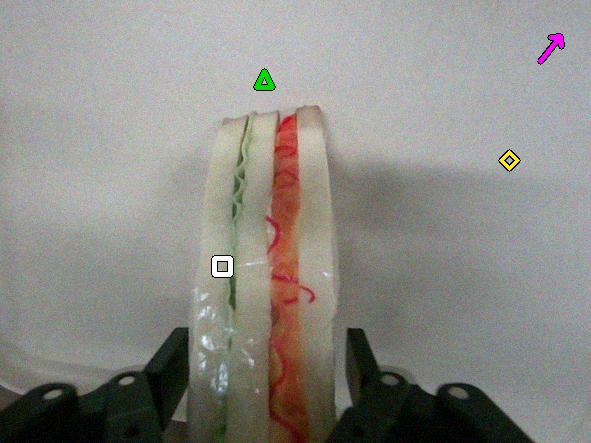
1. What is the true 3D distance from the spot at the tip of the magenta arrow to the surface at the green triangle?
About 0.129 meters apart.
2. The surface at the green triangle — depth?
0.163 meters or so.
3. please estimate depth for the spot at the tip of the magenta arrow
Its depth is about 0.154 meters.
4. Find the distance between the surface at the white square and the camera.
Approximately 0.126 meters.
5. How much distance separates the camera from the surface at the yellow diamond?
Roughly 0.172 meters from the viewpoint.
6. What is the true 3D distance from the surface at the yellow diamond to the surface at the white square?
Just about 0.144 meters.
